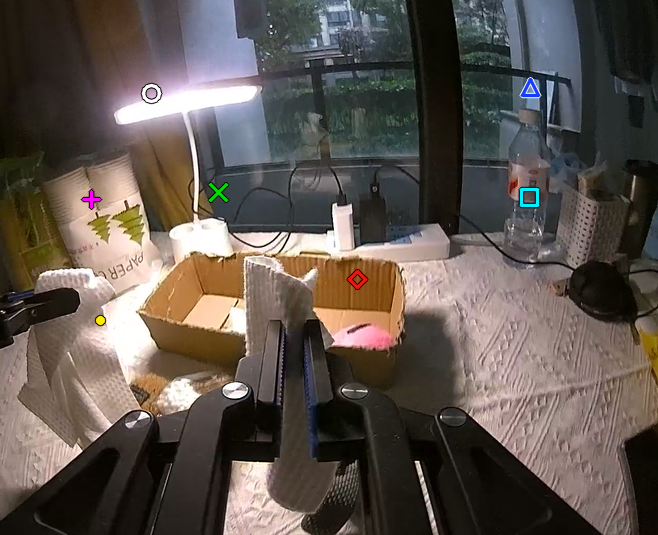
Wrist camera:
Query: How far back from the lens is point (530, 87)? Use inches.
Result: 61 inches
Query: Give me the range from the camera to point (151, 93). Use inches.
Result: 16 inches
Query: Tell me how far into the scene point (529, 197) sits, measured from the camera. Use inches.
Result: 14 inches
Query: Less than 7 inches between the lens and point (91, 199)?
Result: Nope
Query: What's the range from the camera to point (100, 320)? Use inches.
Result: 7 inches
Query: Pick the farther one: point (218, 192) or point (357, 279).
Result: Point (218, 192)
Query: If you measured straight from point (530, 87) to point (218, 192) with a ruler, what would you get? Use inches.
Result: 83 inches
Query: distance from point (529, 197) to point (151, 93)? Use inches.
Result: 23 inches
